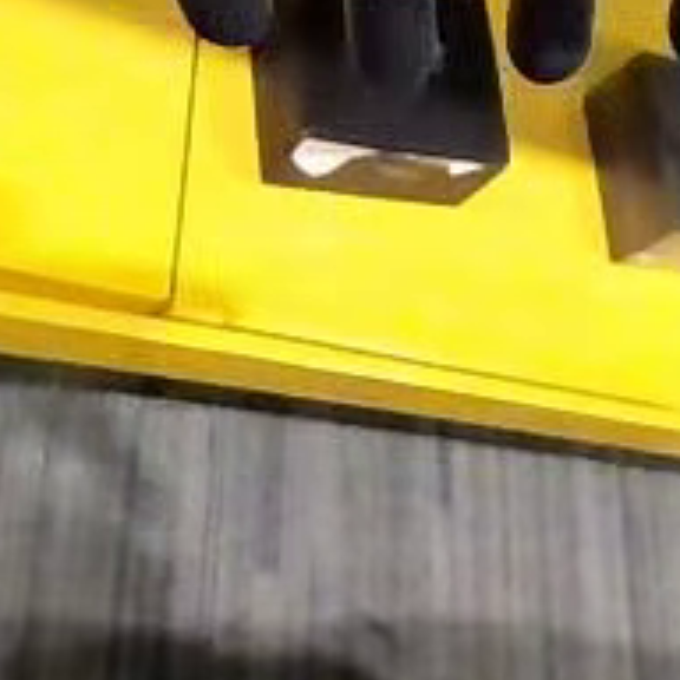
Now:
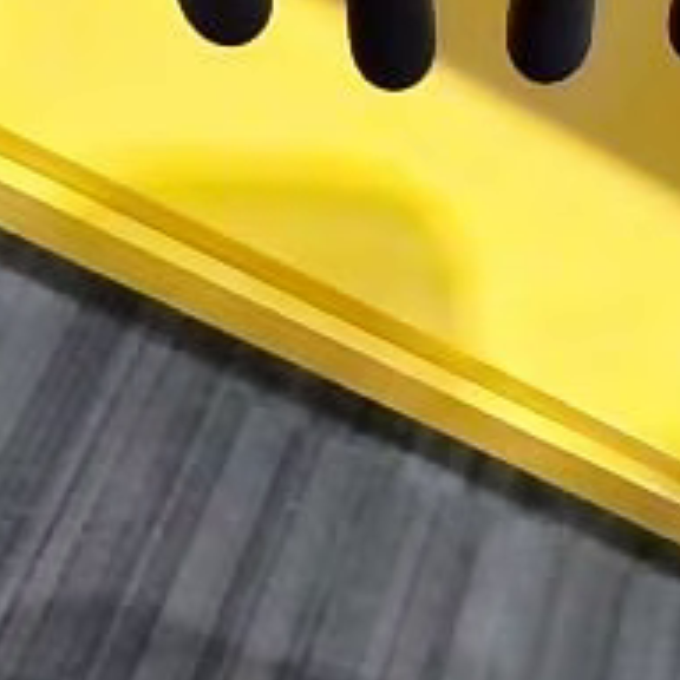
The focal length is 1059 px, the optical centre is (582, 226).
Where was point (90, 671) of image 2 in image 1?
out of view
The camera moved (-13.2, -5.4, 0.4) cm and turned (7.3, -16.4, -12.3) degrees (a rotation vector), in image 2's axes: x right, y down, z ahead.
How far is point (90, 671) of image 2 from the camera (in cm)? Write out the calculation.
In image 1: out of view, so can't triangulate
Estimated depth ≈ 51.9 cm
